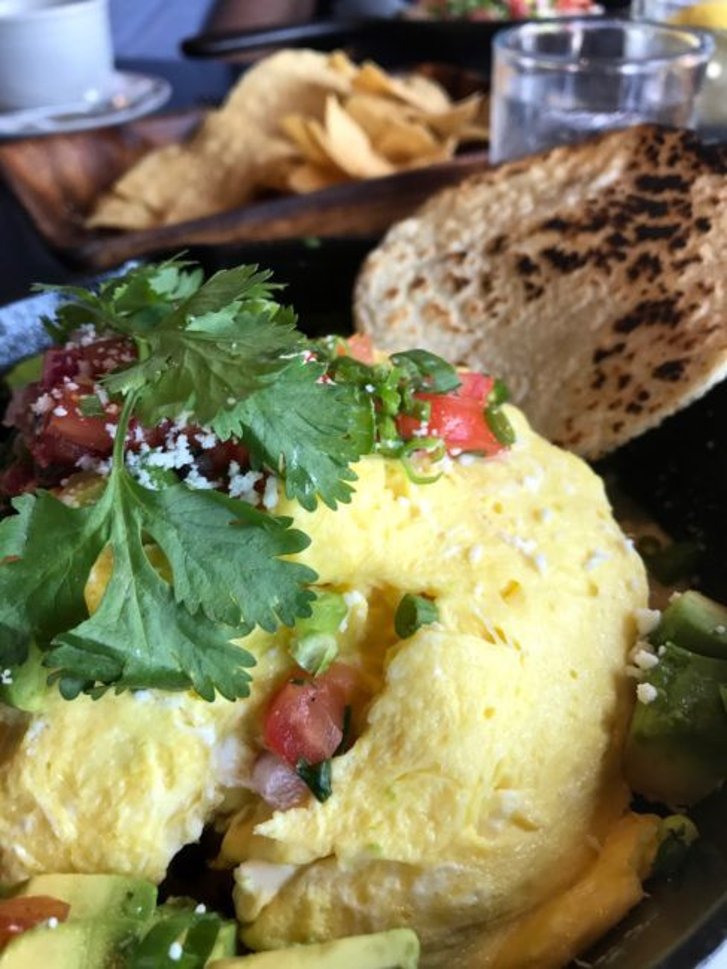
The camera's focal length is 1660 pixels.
Prompt: camera to the diced tomato at x=453, y=424 distance pls
In mm, please. Use a full sentence.
Response: The distance between the lens and the diced tomato at x=453, y=424 is 370 millimetres.

Prompt: Which is the closer of the two, the yellow egg at x=467, y=699 or the clear drinking glass at x=589, y=79? Use a full sentence.
Response: The nearer to the camera, of the yellow egg at x=467, y=699 and the clear drinking glass at x=589, y=79, is the yellow egg.

Prompt: From the camera's point of view, is the pile of tortilla chips at x=294, y=140 more than 1000 millimetres away?
Response: nope

Prompt: Range to the sliced avocado at x=97, y=895? In mm, please. Use a full sentence.
Response: The camera sees the sliced avocado at x=97, y=895 at a depth of 320 millimetres.

Prompt: Compute the depth of the spot at x=218, y=410 in camera coordinates. In mm, please. Use a full sentence.
Response: The distance from the camera to the spot at x=218, y=410 is 328 millimetres.

Prompt: Find the real distance, not the image one, between the clear drinking glass at x=589, y=79 and the pile of tortilla chips at x=294, y=140. In mm, please. Use a full sentence.
Response: The pile of tortilla chips at x=294, y=140 lies at a distance from the clear drinking glass at x=589, y=79 of about 122 millimetres.

